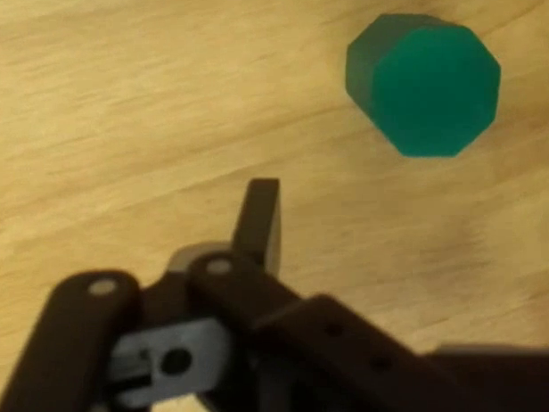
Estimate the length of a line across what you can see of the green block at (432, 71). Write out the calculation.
True size ~ 3.6 cm
Opposite edges: (375, 124), (474, 34)
Size in pixels = sqrt((474 - 375)**2 + (124 - 34)**2) = 134 px
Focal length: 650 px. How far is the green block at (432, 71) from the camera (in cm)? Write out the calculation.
Depth = focal length * true size / size in pixels = 650 * 3.6 / 134 = 17.5 cm
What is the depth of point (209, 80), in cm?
21.1
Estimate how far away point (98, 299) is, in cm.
10.3
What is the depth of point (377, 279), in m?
0.241
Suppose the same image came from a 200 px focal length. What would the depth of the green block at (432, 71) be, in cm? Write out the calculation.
Depth = focal length * true size / size in pixels = 200 * 3.6 / 134 = 5.4 cm
